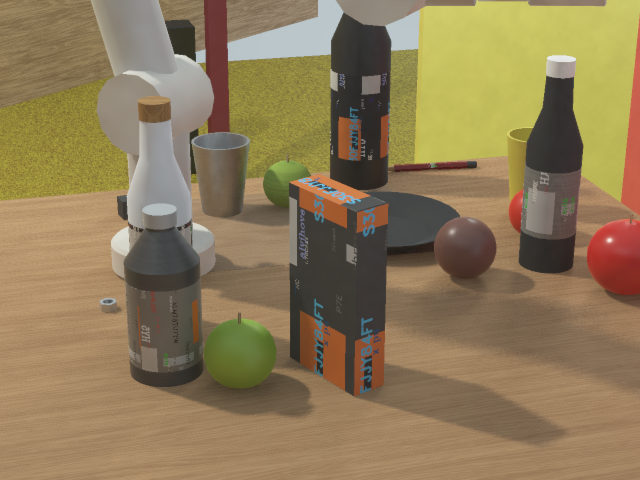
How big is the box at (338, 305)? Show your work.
Real size ~ 18.3 cm
Edges: (338, 182), (338, 386)
Size in pixels = 386 - 182 = 204 px
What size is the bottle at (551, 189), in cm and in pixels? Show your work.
Real size ~ 23.4 cm
Edges: (545, 272), (561, 55)
Size in pixels = sqrt((561 - 545)**2 + (272 - 55)**2) = 218 px
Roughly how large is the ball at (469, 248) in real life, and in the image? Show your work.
Real size ~ 6.5 cm
Edges: (434, 248), (496, 248)
Size in pixels = 496 - 434 = 62 px
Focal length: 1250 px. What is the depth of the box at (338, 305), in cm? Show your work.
Depth = focal length * real size / size in pixels = 1250 * 18.3 / 204 = 112.1 cm
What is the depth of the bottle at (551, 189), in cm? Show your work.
Depth = focal length * real size / size in pixels = 1250 * 23.4 / 218 = 134.2 cm
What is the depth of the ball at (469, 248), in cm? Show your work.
Depth = focal length * real size / size in pixels = 1250 * 6.5 / 62 = 131.0 cm
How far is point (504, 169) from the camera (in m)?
1.681
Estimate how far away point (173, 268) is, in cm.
107.9
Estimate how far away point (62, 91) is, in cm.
543.6
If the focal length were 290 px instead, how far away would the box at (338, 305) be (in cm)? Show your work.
Depth = focal length * real size / size in pixels = 290 * 18.3 / 204 = 26.0 cm
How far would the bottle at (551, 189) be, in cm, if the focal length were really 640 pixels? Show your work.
Depth = focal length * real size / size in pixels = 640 * 23.4 / 218 = 68.7 cm
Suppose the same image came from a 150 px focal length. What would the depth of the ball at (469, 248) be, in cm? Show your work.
Depth = focal length * real size / size in pixels = 150 * 6.5 / 62 = 15.7 cm
